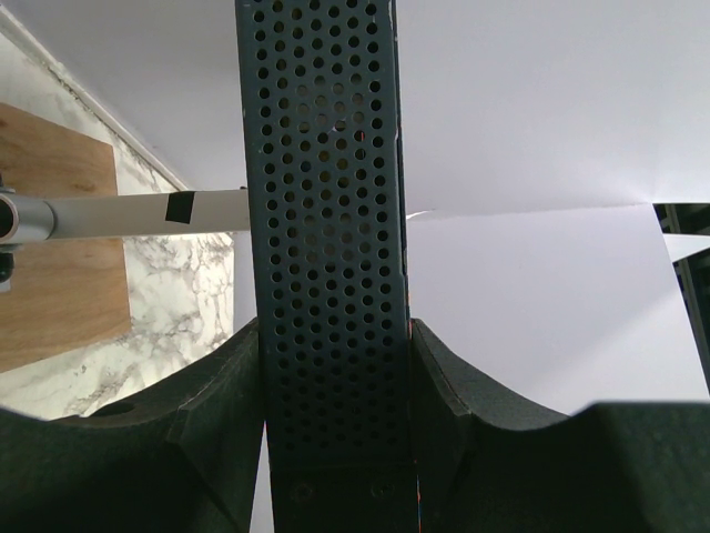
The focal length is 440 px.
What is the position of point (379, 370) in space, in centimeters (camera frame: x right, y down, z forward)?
(0.6, 2.8, 12.5)

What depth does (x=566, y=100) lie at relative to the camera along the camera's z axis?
0.560 meters

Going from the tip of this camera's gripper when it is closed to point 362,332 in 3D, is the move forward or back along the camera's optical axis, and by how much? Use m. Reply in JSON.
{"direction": "back", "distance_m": 0.025}

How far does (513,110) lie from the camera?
58.3 cm

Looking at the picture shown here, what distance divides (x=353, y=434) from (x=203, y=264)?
2.360 ft

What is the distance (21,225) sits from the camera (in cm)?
28.1

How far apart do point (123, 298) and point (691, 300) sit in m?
3.621

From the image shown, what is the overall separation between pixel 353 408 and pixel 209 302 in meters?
0.731

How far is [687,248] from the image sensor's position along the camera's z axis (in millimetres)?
1054

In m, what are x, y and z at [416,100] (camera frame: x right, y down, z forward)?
(0.075, -0.223, 0.566)

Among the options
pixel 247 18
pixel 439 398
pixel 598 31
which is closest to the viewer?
pixel 439 398

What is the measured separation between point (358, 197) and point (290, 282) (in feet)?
0.101

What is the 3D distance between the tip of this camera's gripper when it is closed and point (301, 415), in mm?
34

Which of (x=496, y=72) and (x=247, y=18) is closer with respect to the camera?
(x=247, y=18)

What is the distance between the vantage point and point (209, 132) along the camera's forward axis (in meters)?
0.598

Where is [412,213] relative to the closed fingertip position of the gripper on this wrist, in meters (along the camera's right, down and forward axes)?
(0.126, -0.148, 0.822)

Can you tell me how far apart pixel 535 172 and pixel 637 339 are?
0.414m

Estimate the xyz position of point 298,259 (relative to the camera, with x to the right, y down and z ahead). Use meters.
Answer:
(-0.017, -0.003, 0.122)

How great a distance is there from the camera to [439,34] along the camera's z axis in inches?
17.75

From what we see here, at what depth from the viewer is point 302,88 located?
0.388ft

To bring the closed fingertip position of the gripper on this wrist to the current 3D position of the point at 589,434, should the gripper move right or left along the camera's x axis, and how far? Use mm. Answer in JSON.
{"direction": "right", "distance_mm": 26}

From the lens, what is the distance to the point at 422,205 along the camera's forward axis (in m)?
0.929

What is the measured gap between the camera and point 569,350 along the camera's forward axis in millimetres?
883

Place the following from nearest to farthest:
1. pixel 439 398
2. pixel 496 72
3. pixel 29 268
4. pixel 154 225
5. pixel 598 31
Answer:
1. pixel 439 398
2. pixel 154 225
3. pixel 29 268
4. pixel 598 31
5. pixel 496 72

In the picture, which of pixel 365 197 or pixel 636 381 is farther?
pixel 636 381

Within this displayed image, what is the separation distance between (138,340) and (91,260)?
0.143 metres

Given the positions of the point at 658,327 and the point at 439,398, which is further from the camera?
the point at 658,327
